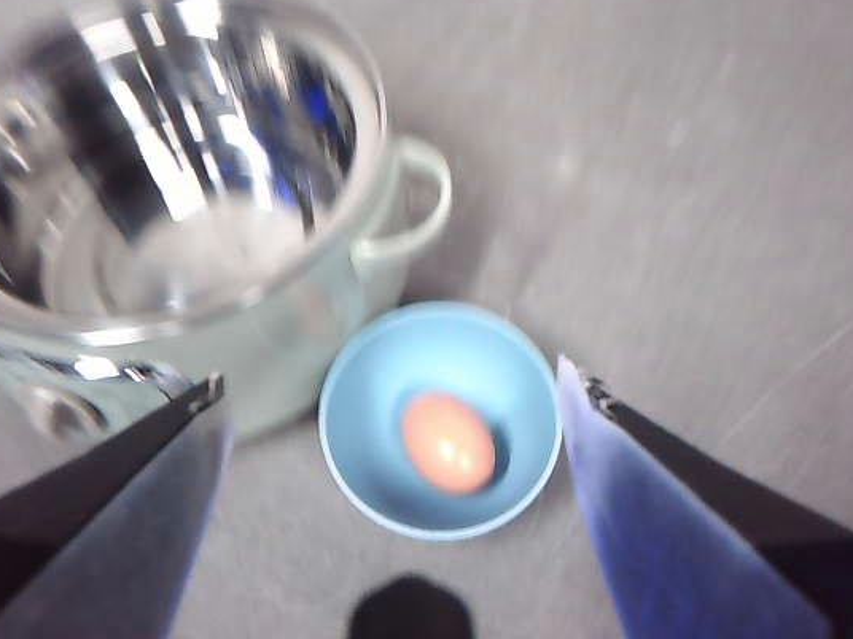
Question: Shift the hand to face the reddish-brown egg: how much over and up or down? Round it.
Answer: You'd go 3 centimeters right and 15 centimeters down.

Question: Up or down, going by the wrist camera, to point the end effector at the plate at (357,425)?
Answer: Direction: down.

Question: Which way is the plate from the gripper, left or right?
Answer: It's left for the plate.

Question: Does the TCP fall short of the reddish-brown egg after 10 centimeters along its heading?
Answer: Yep.

Question: In the approach direction, what's the distance between the fingertips and the plate? Round it.
Answer: 21 centimeters forward.

